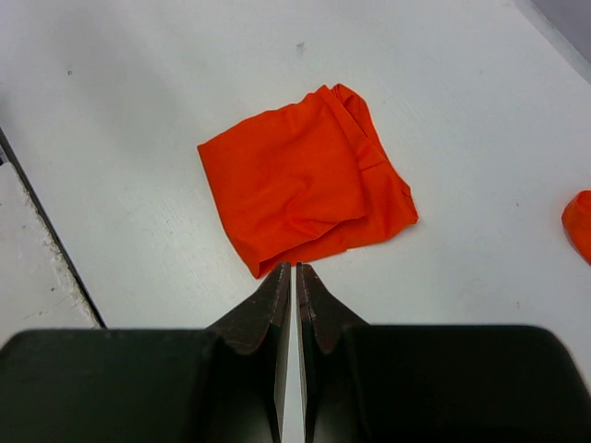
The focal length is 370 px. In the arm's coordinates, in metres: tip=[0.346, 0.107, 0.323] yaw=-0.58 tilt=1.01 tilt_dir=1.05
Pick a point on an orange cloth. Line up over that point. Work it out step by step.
Orange cloth: pixel (307, 186)
Going straight down, the gripper lands at: (322, 274)
Error right in the image ~ -0.016 m
Error up in the image ~ 0.106 m
Image right, in the arm's axes = (cos(yaw), sin(yaw)) = (cos(-0.58), sin(-0.58)) = (0.836, -0.548)
Image up, in the arm's axes = (-sin(yaw), cos(yaw)) = (0.548, 0.836)
Move = error right * image right + error up * image up = -0.016 * (0.836, -0.548) + 0.106 * (0.548, 0.836) = (0.045, 0.097) m
New position = tip + move = (0.346, 0.107) + (0.045, 0.097) = (0.391, 0.204) m
Distance to move = sqrt(0.045**2 + 0.097**2) = 0.107 m
Lined up before moving (within 0.02 m)? 0.107 >= 0.02, so no
